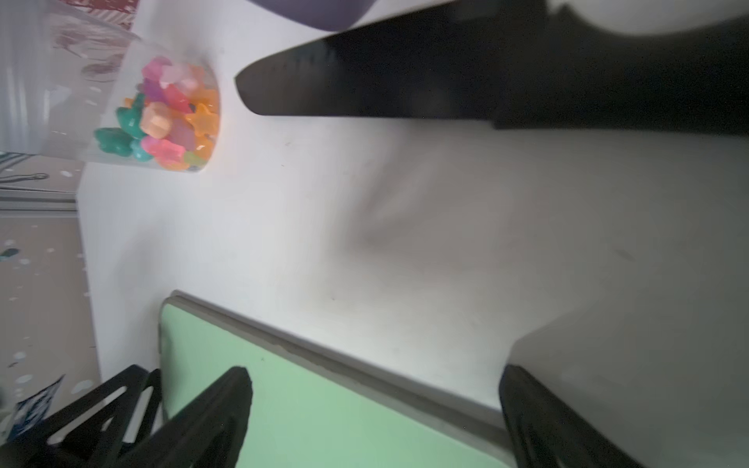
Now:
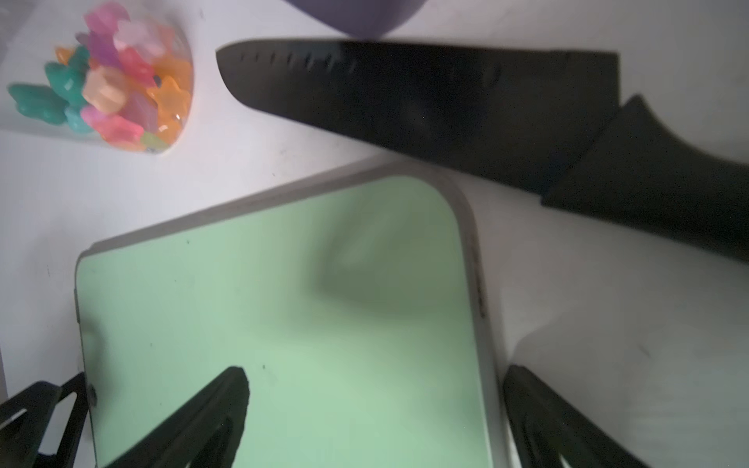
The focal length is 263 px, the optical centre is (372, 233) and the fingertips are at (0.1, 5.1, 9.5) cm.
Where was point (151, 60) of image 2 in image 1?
[187, 92]
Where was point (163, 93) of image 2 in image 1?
[197, 117]
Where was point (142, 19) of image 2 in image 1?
[181, 63]
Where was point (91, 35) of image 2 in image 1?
[145, 82]
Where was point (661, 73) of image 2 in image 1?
out of view
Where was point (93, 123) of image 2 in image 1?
[149, 149]
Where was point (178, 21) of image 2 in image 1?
[206, 60]
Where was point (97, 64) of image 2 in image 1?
[149, 102]
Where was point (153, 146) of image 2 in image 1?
[194, 163]
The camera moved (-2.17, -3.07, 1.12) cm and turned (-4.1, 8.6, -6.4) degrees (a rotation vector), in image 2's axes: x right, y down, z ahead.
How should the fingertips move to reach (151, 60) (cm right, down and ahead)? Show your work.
Match in image 1: (187, 92)
Lens distortion: small
Corrected for the turn = (187, 92) rotated by (4.1, -8.6, 6.4) degrees = (131, 20)
Parallax in y = 20 - 60 = -40 px
Pixels from centre = 20 - 233 = -213 px
Depth = (focal length × move down - pixels from centre × move ahead) / parallax = (263 × (-3.07) - (-213) × 1.12) / (-40) = (-807.41 - (-238.56)) / (-40) = -568.85 / (-40) = 14.2 cm
Right of the camera ≈ -12.0 cm
Down from the camera ≈ -8.8 cm
Offset = (right, down, depth) - fingertips = (-12.0, -8.8, 14.2) - (0.1, 5.1, 9.5) = (-12.1, -13.9, 4.7) cm
Would the fingertips close on that exact spot? no
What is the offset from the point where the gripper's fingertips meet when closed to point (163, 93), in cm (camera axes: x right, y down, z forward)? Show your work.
Match in image 1: (197, 117)
Lens distortion: small
Corrected for the turn = (197, 117) rotated by (4.1, -8.6, 6.4) degrees = (142, 53)
Parallax in y = 53 - 93 = -40 px
Pixels from centre = 53 - 233 = -180 px
Depth = (focal length × move down - pixels from centre × move ahead) / parallax = (263 × (-3.07) - (-180) × 1.12) / (-40) = (-807.41 - (-201.6)) / (-40) = -605.81 / (-40) = 15.1 cm
Right of the camera ≈ -12.1 cm
Down from the camera ≈ -7.5 cm
Offset = (right, down, depth) - fingertips = (-12.1, -7.5, 15.1) - (0.1, 5.1, 9.5) = (-12.2, -12.6, 5.6) cm
Would the fingertips close on that exact spot? no
